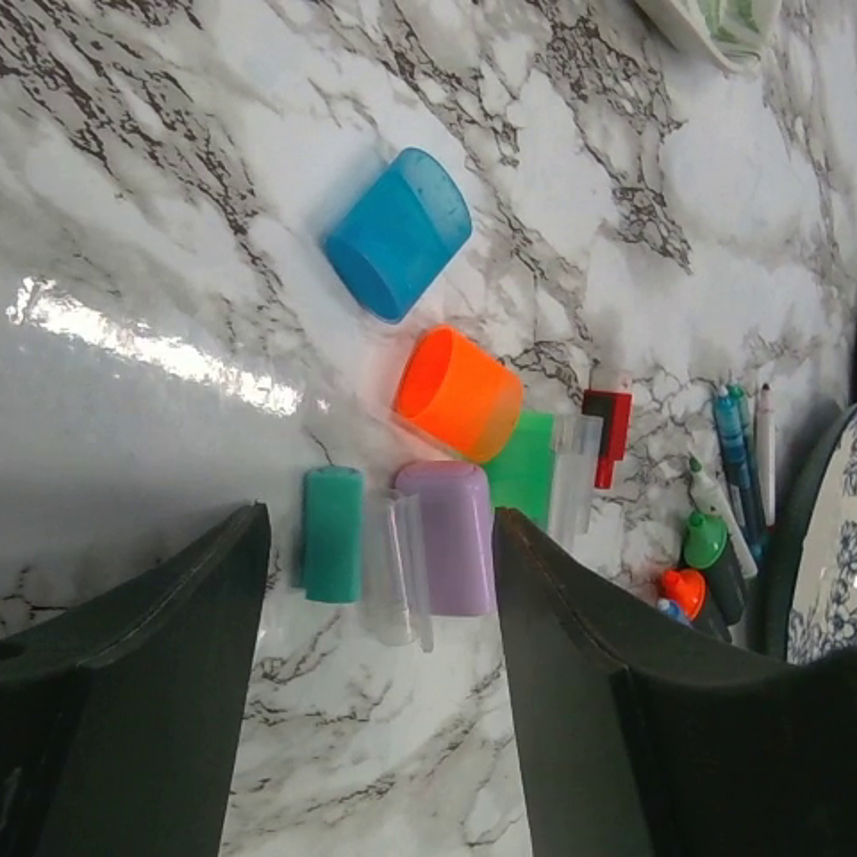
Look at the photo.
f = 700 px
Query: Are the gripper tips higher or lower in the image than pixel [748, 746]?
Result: higher
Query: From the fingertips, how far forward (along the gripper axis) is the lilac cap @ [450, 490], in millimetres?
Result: 18
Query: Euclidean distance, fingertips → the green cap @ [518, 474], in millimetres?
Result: 61
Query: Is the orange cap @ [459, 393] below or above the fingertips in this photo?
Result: above
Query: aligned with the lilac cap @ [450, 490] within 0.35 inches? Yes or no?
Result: no
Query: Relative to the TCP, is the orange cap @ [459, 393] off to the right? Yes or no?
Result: yes
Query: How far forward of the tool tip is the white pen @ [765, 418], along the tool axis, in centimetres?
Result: 15.6
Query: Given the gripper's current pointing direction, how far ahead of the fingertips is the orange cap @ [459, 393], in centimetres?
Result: 3.8
